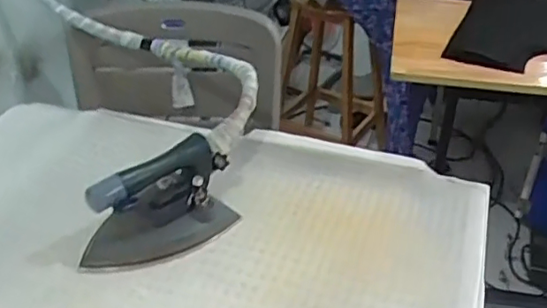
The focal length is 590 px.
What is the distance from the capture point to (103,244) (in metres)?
0.74

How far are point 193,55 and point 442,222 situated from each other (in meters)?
0.51

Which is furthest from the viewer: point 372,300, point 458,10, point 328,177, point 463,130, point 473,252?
point 463,130

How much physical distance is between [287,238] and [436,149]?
1.90 metres

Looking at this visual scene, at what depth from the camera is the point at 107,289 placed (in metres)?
0.70

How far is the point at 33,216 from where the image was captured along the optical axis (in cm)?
77.5

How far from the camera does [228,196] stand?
0.81 meters

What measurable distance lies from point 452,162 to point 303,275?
1754mm

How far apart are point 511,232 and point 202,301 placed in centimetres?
155.5

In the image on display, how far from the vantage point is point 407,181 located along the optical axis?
843mm

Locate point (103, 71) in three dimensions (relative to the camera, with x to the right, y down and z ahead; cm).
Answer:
(-33.1, -16.1, 116.2)

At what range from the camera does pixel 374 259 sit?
0.72m

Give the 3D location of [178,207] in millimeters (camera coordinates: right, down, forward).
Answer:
(-122, 69, 764)

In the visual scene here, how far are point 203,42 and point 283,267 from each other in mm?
599

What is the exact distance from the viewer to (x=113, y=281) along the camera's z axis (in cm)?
71.0

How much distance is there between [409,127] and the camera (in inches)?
76.76

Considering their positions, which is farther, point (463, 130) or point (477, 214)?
point (463, 130)

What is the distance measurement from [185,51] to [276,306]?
551mm

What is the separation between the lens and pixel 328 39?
2.86m

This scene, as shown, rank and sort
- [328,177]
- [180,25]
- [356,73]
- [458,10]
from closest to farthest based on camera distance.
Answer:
[328,177], [180,25], [458,10], [356,73]

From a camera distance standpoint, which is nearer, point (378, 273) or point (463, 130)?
point (378, 273)

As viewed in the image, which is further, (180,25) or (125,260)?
(180,25)

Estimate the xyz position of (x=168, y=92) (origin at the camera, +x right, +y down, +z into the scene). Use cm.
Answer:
(-20.6, -12.1, 116.3)
